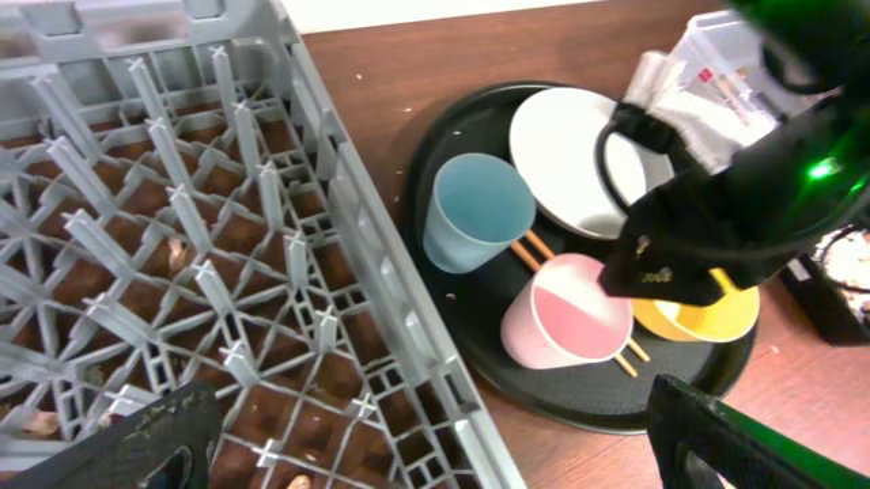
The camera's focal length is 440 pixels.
(1) Measure the gap from the fingertips to the wooden chopstick seen at (524, 256). (in millimetres) Format: JSON
Solution: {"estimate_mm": 317}
(2) what's the forward distance to the small blue cup from the fingertips along the tool axis
(in millimetres) Format: JSON
Solution: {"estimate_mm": 274}
(3) What is the lateral distance, with direction, from the gripper tips to the yellow bowl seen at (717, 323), in millimetres? Format: JSON Positive means right.
Solution: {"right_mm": 254}
(4) Do I correct left or right to get aligned with the small blue cup? Format: JSON
Solution: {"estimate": "right"}
